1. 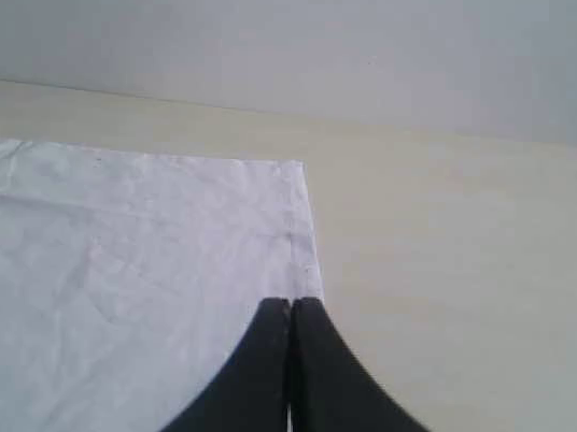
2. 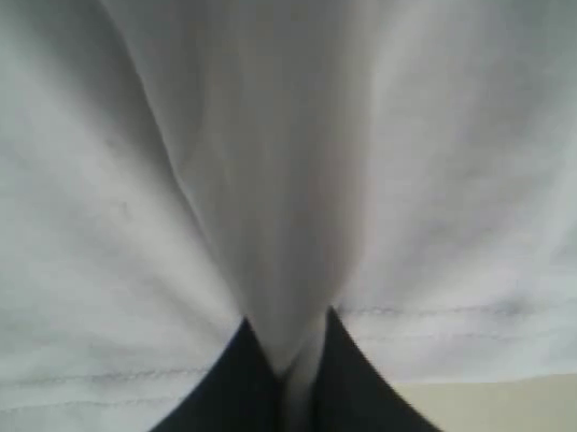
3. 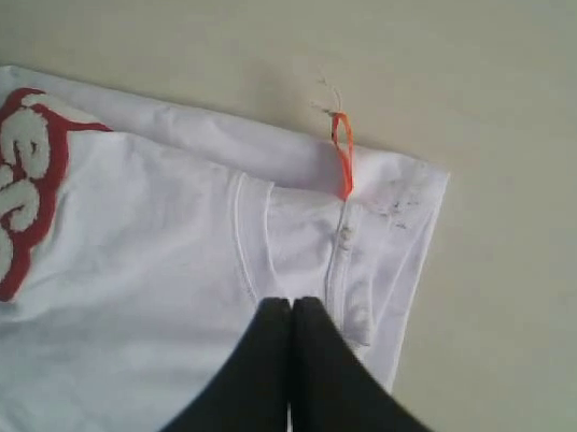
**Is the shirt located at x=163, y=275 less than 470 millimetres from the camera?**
Yes.

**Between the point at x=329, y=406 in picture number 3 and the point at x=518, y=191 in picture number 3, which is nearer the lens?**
That's the point at x=329, y=406 in picture number 3.

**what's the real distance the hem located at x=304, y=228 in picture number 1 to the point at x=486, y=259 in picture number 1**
It's about 157 millimetres.

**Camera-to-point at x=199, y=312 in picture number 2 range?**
Estimated at 126 millimetres.

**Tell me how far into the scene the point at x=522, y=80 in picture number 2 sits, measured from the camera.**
Around 102 millimetres.

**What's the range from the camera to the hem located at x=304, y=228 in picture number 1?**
The hem located at x=304, y=228 in picture number 1 sits about 461 millimetres away.

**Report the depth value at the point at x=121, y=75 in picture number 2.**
99 millimetres from the camera.

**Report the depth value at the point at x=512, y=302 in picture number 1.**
The camera is 415 millimetres from the point at x=512, y=302 in picture number 1.

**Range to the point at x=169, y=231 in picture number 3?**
I'd say 353 millimetres.

